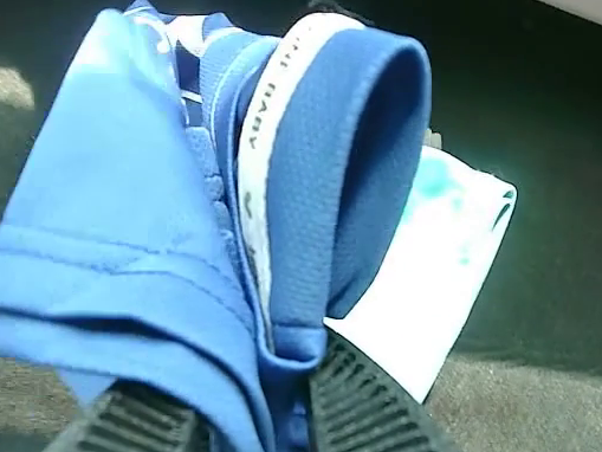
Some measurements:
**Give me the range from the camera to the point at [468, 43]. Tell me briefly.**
445 mm from the camera.

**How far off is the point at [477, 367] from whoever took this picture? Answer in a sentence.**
I'd say 385 mm.

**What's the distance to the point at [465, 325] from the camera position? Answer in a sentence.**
The point at [465, 325] sits about 389 mm away.

